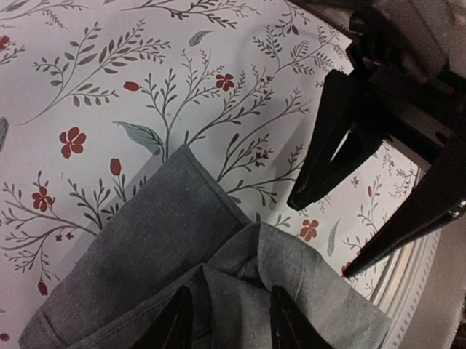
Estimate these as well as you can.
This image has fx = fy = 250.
Q: How do I reposition the tool tip sideways and up or down so it's aimed at the grey cloth garment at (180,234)? (Unit: cm) Digits only. Use signs: + is right and down.
A: -2.6, -0.7
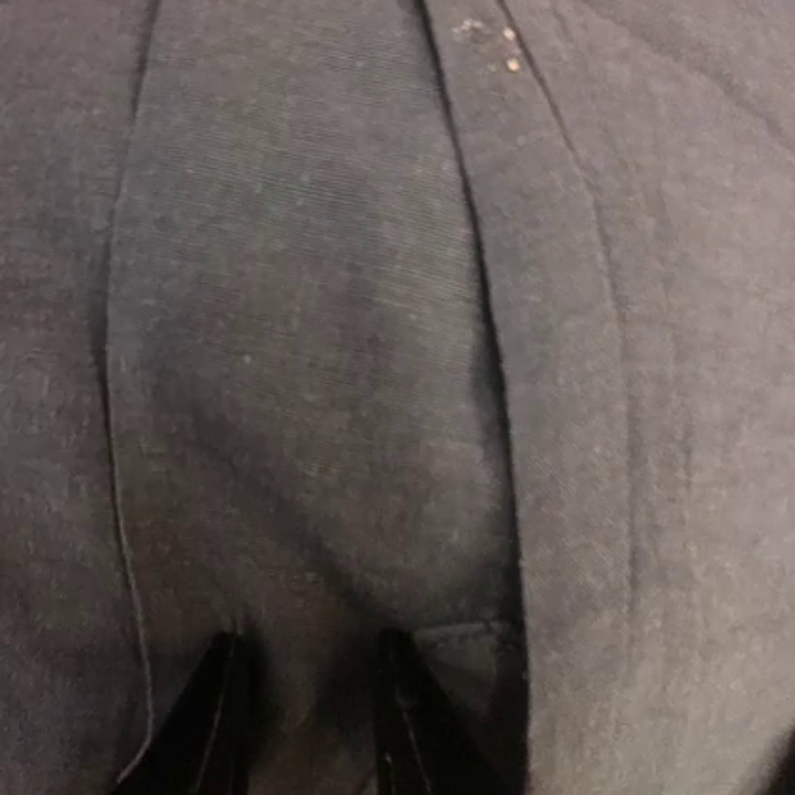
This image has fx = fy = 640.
Q: How do I reposition the tool tip sideways and up or down so it's aimed at the grey cloth garment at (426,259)? (Unit: cm) Digits only. Count right and down as positive.
A: +1.6, -5.8
